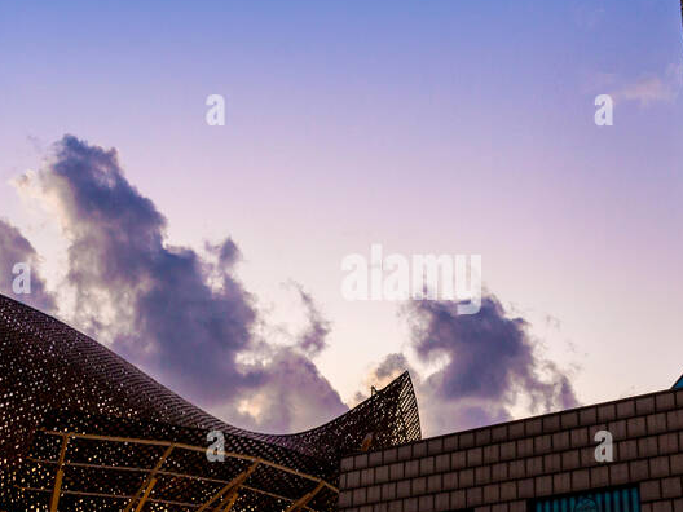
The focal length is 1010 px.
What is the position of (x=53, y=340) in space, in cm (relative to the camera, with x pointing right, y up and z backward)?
(-1343, -407, -4805)

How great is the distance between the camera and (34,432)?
4259 centimetres

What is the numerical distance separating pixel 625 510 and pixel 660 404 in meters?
2.19

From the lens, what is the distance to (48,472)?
149 ft

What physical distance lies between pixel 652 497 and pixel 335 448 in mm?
33787

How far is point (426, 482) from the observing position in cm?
2221

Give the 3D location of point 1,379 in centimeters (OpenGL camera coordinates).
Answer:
(-1485, -551, -4501)

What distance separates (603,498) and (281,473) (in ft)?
93.6

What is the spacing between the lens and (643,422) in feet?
63.4

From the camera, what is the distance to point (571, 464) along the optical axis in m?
20.1

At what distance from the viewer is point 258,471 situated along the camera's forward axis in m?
45.7

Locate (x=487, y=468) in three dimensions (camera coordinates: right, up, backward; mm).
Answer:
(3155, -4613, -21283)

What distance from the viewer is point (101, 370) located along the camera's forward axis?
157 ft

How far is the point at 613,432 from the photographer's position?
1971cm

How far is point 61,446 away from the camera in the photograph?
43657mm
